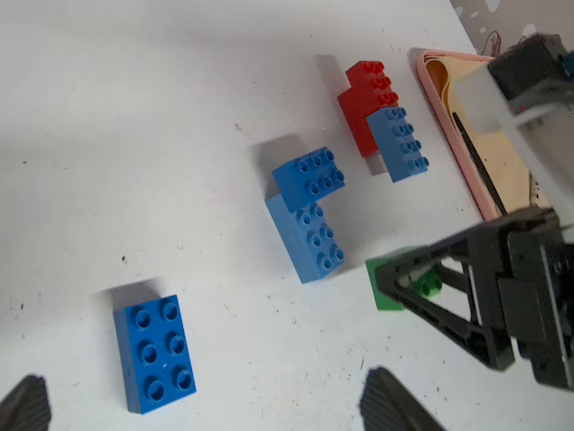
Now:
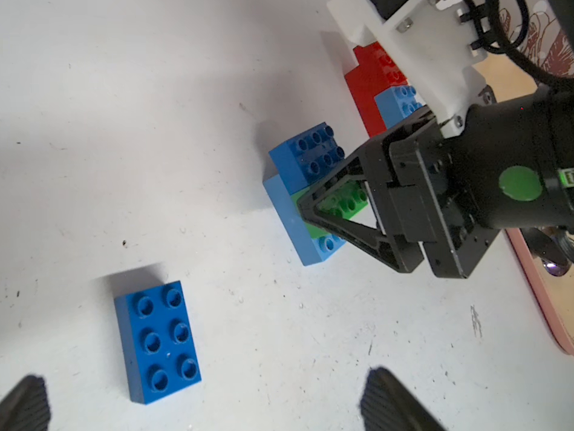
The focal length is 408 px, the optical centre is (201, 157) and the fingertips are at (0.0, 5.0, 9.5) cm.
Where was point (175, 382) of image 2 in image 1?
[171, 393]
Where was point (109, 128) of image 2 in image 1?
[111, 148]
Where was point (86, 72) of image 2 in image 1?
[89, 95]
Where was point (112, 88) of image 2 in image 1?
[114, 111]
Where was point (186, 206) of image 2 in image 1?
[183, 223]
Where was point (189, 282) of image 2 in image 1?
[185, 297]
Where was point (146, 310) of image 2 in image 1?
[144, 322]
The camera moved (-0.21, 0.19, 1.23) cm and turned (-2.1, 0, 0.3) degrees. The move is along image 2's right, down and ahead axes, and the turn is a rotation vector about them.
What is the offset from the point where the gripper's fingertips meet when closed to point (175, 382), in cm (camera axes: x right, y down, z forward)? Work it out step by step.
Match in image 1: (171, 393)
Lens distortion: small
Without the rotation = (171, 393) rotated by (2.1, 0, -0.3) degrees = (173, 374)
Shift in y = 374 - 382 = -8 px, too small to triangulate
Estimated depth ≈ 19.9 cm
Right of the camera ≈ -1.2 cm
Down from the camera ≈ 10.3 cm
Offset = (right, down, depth) - fingertips = (-1.2, 10.3, 19.9) - (0.0, 5.0, 9.5) = (-1.2, 5.3, 10.4) cm
Between the fingers? no
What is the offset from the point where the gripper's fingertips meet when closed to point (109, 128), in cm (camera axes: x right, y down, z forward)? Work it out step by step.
Match in image 1: (111, 148)
Lens distortion: small
Without the rotation = (111, 148) rotated by (2.1, 0, -0.3) degrees = (111, 133)
Shift in y = 133 - 128 = 5 px, too small to triangulate
Estimated depth ≈ 25.2 cm
Right of the camera = (x - centre x) * depth / focal length = (109 - 201) * 25.2 / 408 = -5.7 cm
Down from the camera = (y - centre y) * depth / focal length = (128 - 157) * 25.2 / 408 = -1.8 cm
Offset = (right, down, depth) - fingertips = (-5.7, -1.8, 25.2) - (0.0, 5.0, 9.5) = (-5.7, -6.8, 15.7) cm
Between the fingers? no
